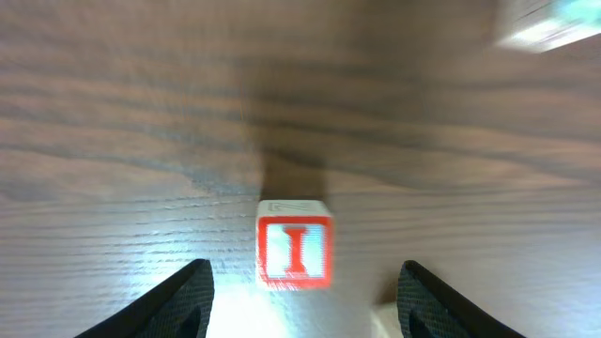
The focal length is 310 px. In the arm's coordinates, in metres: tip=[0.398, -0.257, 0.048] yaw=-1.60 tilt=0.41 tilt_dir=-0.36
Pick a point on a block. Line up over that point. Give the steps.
Block: at (295, 223)
Spot straight below the gripper: (291, 249)
Error right in the picture ≈ 0.002 m
Error up in the picture ≈ 0.011 m
Picture right, in the arm's axes = (cos(yaw), sin(yaw)) = (cos(-1.60), sin(-1.60)) = (-0.029, -1.000)
Picture up, in the arm's axes = (-sin(yaw), cos(yaw)) = (1.000, -0.029)
Move = error right × picture right + error up × picture up = 0.002 × (-0.029, -1.000) + 0.011 × (1.000, -0.029) = (0.011, -0.002) m
Target = tip + move = (0.398, -0.257) + (0.011, -0.002) = (0.409, -0.259) m
Length of the move = √(0.011² + (-0.002)²) = 0.011 m
Lined up before the move (within 0.02 m)? 0.011 < 0.02, so yes
